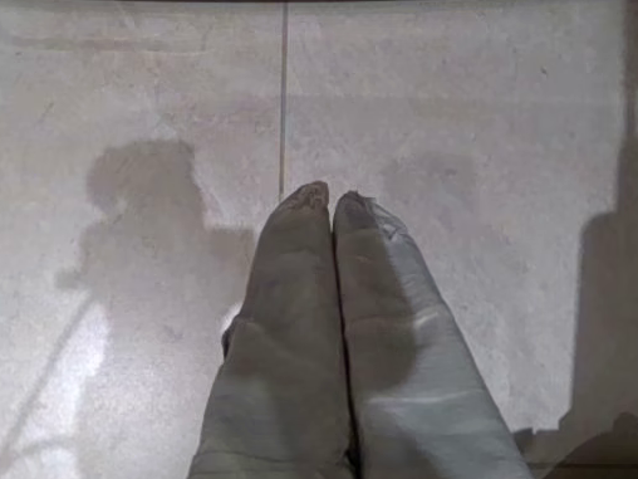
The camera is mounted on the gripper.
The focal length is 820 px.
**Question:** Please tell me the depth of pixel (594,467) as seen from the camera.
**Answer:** It's roughly 26.9 inches from the lens.

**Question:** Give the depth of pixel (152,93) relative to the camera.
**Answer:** Estimated at 27.0 inches.

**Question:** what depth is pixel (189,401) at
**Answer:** The depth is 26.2 inches.

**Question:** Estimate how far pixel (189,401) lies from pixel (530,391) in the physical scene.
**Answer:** Looks like 11.0 inches.

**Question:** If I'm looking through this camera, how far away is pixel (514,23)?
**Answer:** Close to 28.2 inches.

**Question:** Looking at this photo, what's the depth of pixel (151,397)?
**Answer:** Depth: 26.1 inches.

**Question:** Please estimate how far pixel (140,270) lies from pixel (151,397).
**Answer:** It comes to 4.1 inches.

